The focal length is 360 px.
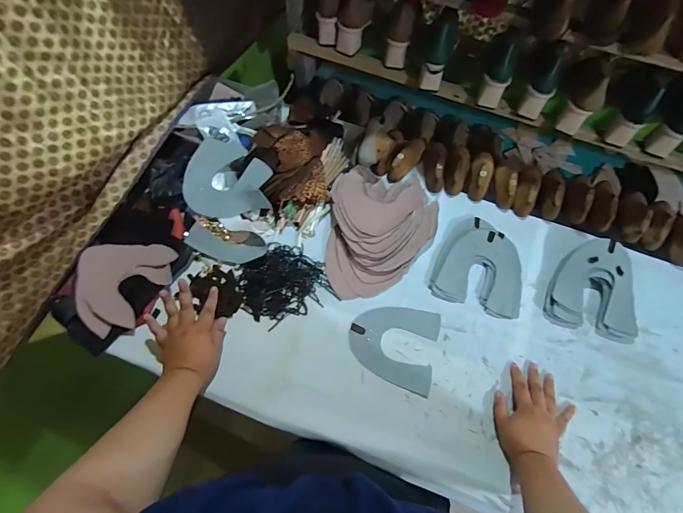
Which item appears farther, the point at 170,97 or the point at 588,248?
the point at 170,97

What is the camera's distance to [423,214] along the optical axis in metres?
0.749

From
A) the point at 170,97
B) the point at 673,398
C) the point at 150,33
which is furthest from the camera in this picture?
the point at 170,97

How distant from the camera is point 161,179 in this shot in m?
0.753

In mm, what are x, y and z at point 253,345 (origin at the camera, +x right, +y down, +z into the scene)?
(-164, 167, 677)

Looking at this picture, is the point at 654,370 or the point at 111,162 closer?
the point at 654,370

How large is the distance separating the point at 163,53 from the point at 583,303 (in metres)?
1.001

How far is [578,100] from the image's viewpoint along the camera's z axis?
0.709 meters

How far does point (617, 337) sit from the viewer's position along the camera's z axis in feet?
2.211

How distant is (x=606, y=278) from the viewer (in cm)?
69.6

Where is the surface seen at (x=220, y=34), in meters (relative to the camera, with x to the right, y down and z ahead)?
(-0.311, -0.574, 0.928)

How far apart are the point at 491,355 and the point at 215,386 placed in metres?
0.505

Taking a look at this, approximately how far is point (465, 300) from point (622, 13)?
53.5cm

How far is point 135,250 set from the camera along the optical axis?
720mm

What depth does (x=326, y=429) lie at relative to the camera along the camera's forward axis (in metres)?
0.629

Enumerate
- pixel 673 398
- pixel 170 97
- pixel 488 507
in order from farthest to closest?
pixel 170 97 → pixel 673 398 → pixel 488 507

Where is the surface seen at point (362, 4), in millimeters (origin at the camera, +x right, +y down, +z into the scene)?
(46, -553, 779)

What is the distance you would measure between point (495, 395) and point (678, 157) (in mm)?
682

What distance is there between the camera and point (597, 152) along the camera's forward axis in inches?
41.32

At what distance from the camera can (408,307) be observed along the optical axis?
2.311ft

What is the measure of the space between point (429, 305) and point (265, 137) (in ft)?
1.656

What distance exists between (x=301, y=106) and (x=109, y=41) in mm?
416
